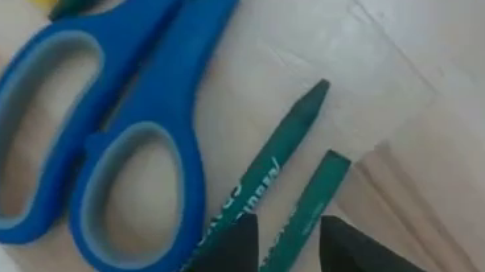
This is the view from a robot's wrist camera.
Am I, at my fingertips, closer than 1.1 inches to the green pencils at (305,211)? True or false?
true

